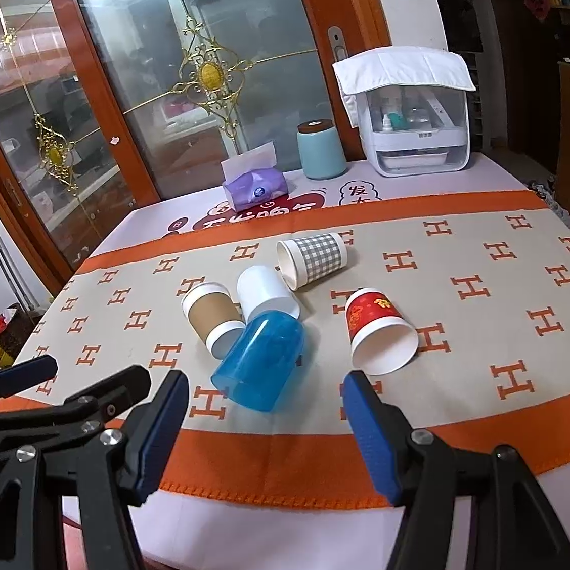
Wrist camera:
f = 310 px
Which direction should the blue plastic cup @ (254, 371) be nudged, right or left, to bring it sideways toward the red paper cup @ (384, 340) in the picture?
right
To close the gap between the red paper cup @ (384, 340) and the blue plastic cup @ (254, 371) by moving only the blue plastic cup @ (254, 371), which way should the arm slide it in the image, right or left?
right
